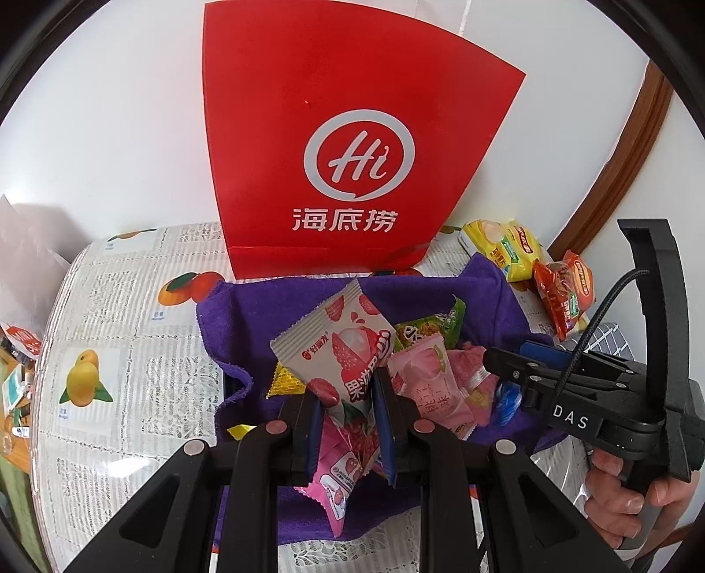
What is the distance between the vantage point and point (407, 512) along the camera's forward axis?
0.173 metres

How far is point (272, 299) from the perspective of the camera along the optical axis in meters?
0.242

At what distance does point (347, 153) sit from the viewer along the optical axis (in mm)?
174

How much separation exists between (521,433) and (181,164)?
0.495m

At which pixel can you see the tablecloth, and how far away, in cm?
(132, 318), 22.7 cm

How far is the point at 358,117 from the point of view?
14.8 centimetres

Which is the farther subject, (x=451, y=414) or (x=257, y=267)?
(x=257, y=267)

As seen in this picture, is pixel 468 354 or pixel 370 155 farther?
pixel 468 354

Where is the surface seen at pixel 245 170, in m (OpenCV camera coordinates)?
(-0.075, -0.100, 0.172)

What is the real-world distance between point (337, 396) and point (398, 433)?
35mm

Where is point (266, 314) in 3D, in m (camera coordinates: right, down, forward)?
(-0.074, 0.009, 0.241)

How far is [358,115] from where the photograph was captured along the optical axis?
0.482 ft

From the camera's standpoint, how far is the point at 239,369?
0.598ft

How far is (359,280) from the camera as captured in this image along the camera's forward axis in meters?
0.268

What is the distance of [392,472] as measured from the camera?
6.3cm

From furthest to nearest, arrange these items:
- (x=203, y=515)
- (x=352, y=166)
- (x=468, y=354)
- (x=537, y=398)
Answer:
(x=468, y=354) → (x=352, y=166) → (x=537, y=398) → (x=203, y=515)

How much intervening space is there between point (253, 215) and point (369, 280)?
12.8cm

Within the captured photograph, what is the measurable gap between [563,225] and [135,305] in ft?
2.721
